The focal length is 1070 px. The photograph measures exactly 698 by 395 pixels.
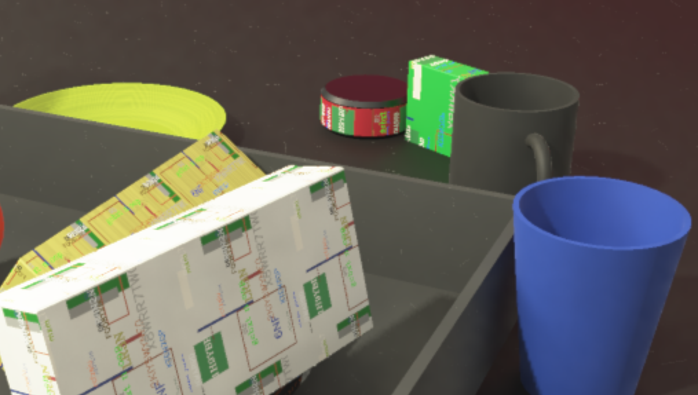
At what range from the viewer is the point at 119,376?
1.402ft

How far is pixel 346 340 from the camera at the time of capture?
0.53 meters

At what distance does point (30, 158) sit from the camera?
796 millimetres

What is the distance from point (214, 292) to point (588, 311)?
0.20 meters

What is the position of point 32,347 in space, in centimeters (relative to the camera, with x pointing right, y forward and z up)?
(-12.3, 40.8, -5.8)

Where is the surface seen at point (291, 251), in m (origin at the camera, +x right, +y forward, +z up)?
(-0.027, 0.502, -0.025)

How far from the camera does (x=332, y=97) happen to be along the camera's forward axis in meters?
0.95

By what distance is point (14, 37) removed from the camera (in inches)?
48.26

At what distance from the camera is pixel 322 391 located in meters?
0.59

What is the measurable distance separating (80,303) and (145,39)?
0.85m

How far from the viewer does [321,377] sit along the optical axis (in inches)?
23.67

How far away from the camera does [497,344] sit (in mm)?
628

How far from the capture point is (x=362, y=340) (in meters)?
0.64

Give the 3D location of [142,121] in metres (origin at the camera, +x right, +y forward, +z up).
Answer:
(-0.188, 0.969, 0.069)
